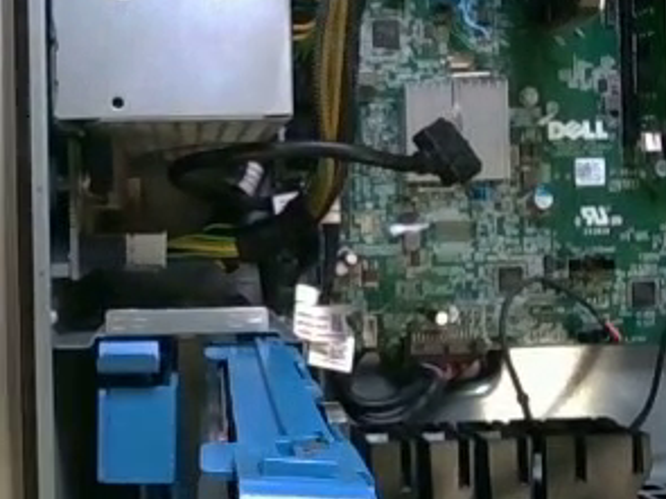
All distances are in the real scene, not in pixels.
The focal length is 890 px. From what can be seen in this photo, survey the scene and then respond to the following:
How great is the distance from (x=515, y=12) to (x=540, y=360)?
0.507ft

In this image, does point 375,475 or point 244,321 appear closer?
point 244,321

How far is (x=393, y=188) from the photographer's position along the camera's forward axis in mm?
390

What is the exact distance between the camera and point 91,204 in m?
0.264

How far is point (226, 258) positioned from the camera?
1.015ft

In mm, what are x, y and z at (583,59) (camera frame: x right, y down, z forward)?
(107, -83, 402)

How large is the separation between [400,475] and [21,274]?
188 mm

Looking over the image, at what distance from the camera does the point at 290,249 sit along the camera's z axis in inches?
13.66

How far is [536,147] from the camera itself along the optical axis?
400 mm

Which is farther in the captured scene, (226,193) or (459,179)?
(226,193)

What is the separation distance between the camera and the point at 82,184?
255 mm

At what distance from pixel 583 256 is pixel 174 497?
221mm

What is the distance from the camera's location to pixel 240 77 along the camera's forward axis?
0.231 metres

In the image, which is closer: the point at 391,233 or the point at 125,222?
the point at 125,222

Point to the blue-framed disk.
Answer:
[283,497]

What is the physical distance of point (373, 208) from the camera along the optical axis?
389mm

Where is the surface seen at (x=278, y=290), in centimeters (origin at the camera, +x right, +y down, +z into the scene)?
(-2.2, 1.6, 35.0)

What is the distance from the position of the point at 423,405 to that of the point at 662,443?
120mm
